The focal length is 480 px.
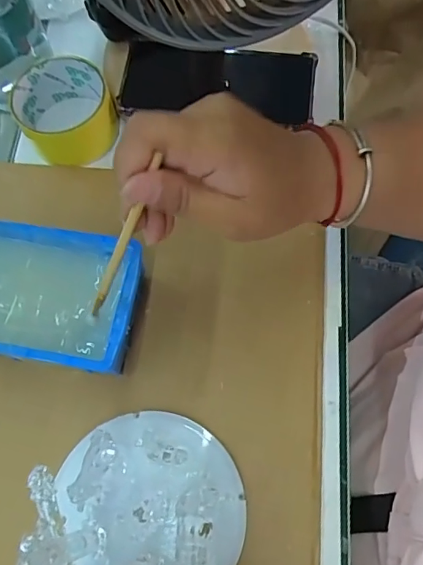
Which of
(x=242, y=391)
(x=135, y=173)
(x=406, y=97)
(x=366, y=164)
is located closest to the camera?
(x=135, y=173)

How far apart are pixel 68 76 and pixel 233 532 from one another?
0.400 meters

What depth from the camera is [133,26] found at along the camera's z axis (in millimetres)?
273

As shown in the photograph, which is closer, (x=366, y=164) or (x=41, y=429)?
(x=366, y=164)

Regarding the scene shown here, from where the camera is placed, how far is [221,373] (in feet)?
1.164

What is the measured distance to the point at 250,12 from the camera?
298mm

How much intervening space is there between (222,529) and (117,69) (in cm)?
38.9

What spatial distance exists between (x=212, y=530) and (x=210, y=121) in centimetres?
24.9

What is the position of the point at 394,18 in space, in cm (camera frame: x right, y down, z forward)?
(29.5, -42.5, 78.9)

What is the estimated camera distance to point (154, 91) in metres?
0.448

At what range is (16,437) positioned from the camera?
48.6cm

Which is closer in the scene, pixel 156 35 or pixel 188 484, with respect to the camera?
pixel 156 35

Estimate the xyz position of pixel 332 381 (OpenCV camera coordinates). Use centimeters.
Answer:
(9.0, 7.4, 35.5)

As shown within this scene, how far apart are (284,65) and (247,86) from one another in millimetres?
37

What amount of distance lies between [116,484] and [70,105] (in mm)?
347

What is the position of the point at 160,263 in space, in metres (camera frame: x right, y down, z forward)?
(-0.039, -0.014, 0.372)

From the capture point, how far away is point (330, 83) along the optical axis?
49.0 cm

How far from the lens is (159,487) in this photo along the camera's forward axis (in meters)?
0.313

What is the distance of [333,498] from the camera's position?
12.60 inches

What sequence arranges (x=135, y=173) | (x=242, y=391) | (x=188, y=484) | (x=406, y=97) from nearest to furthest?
(x=135, y=173), (x=188, y=484), (x=242, y=391), (x=406, y=97)

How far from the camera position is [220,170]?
222 mm

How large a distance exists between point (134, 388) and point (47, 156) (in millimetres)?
219

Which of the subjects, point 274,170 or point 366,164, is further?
point 366,164
